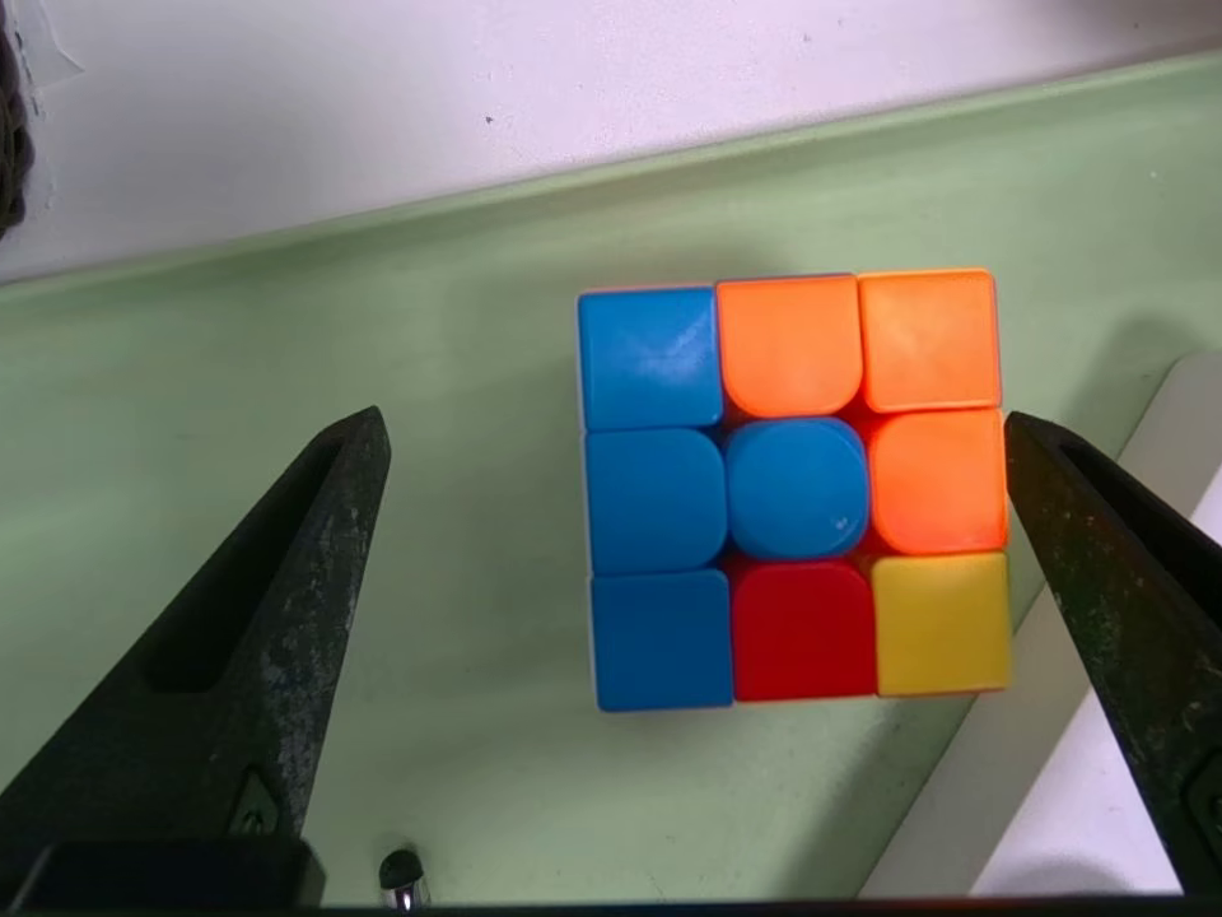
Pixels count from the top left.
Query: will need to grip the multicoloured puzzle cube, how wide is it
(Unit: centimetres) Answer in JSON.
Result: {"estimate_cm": 5.5}
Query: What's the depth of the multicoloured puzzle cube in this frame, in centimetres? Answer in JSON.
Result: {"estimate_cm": 10.8}
